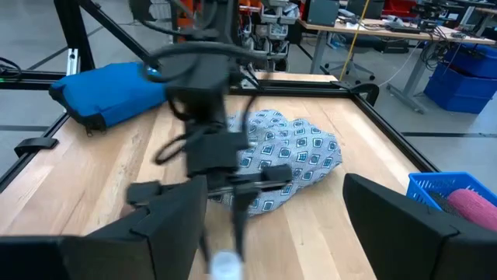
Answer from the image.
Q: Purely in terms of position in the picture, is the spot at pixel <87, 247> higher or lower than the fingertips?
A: The spot at pixel <87, 247> is lower in the picture.
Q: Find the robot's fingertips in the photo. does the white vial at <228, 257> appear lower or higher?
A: The white vial at <228, 257> is lower in the photo.
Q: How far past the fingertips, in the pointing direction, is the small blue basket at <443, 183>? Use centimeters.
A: Estimated 26.6 centimeters.
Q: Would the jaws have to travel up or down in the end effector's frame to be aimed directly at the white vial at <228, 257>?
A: Move the gripper down.
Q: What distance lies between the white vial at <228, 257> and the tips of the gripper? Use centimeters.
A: It measures 19.6 centimeters.
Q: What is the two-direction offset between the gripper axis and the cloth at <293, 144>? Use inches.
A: The gripper should go 2.5 inches right and 3.9 inches down.
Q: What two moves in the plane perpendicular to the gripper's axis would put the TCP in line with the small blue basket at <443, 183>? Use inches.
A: It's 12.3 inches right and 6.1 inches down.
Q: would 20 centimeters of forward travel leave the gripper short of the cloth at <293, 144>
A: yes
